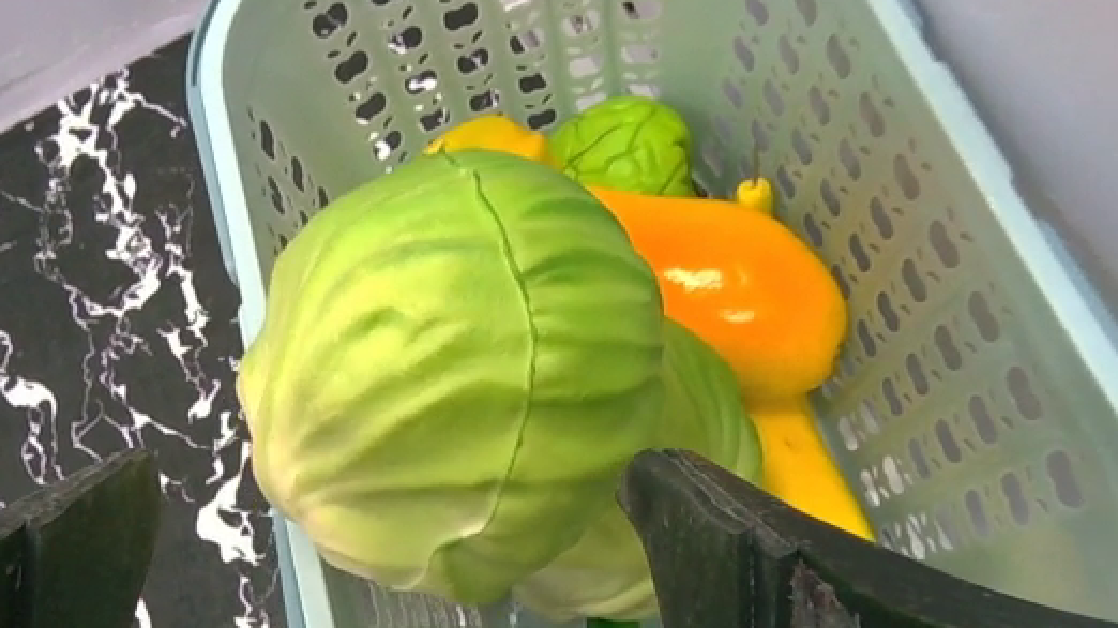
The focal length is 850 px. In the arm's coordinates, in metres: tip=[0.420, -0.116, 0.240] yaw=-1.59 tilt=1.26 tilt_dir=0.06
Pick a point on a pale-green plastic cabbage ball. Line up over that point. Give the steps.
Pale-green plastic cabbage ball: pixel (455, 374)
Where the gripper would land: (408, 471)
Offset right in the picture ≈ 0.011 m
Offset up in the picture ≈ 0.015 m
Picture right, in the arm's axes = (cos(yaw), sin(yaw)) = (cos(-1.59), sin(-1.59)) = (-0.019, -1.000)
Picture up, in the arm's axes = (-sin(yaw), cos(yaw)) = (1.000, -0.019)
Move = offset right × picture right + offset up × picture up = 0.011 × (-0.019, -1.000) + 0.015 × (1.000, -0.019) = (0.015, -0.011) m
Goal = tip + move = (0.420, -0.116) + (0.015, -0.011) = (0.435, -0.127) m
Distance to move = √(0.015² + (-0.011)²) = 0.019 m
Lined up to begin with (within 0.02 m)? 0.019 < 0.02, so yes
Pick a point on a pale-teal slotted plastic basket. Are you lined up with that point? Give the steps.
Pale-teal slotted plastic basket: pixel (962, 277)
Where the gripper would land: (408, 471)
Offset right in the picture ≈ 0.130 m
Offset up in the picture ≈ 0.062 m
Picture right, in the arm's axes = (cos(yaw), sin(yaw)) = (cos(-1.59), sin(-1.59)) = (-0.019, -1.000)
Picture up, in the arm's axes = (-sin(yaw), cos(yaw)) = (1.000, -0.019)
Move = offset right × picture right + offset up × picture up = 0.130 × (-0.019, -1.000) + 0.062 × (1.000, -0.019) = (0.060, -0.131) m
Goal = tip + move = (0.420, -0.116) + (0.060, -0.131) = (0.480, -0.247) m
Distance to move = √(0.060² + (-0.131)²) = 0.144 m
Lined up (within 0.02 m)? 0.144 ≥ 0.02, so no
